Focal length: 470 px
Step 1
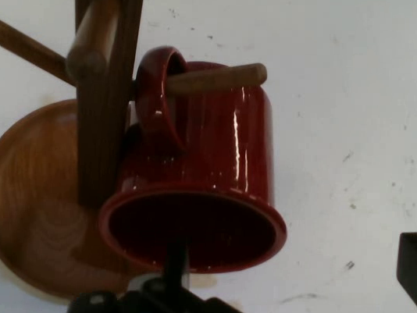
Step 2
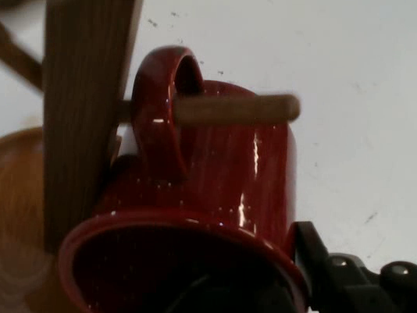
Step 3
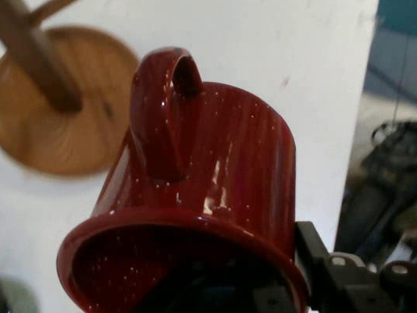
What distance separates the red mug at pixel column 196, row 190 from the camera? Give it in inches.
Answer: 5.3in
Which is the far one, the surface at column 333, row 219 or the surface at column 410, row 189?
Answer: the surface at column 410, row 189
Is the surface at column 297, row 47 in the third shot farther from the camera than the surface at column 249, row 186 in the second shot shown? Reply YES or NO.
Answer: YES
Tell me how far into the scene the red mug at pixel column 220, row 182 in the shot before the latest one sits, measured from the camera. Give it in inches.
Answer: 5.6in
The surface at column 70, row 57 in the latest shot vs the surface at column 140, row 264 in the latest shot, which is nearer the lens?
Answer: the surface at column 140, row 264 in the latest shot
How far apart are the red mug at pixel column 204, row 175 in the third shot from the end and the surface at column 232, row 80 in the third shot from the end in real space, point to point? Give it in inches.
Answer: 1.9in
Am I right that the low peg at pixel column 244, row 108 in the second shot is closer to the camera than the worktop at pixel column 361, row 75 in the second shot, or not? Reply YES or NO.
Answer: YES
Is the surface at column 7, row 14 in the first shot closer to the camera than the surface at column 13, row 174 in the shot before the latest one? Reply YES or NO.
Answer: NO
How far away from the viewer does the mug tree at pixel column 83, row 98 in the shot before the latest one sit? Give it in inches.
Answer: 5.4in
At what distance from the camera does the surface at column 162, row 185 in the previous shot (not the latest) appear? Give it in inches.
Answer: 5.5in
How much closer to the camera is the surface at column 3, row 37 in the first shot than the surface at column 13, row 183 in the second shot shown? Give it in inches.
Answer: 3.3in
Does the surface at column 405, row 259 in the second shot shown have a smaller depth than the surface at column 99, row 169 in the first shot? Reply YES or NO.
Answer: NO
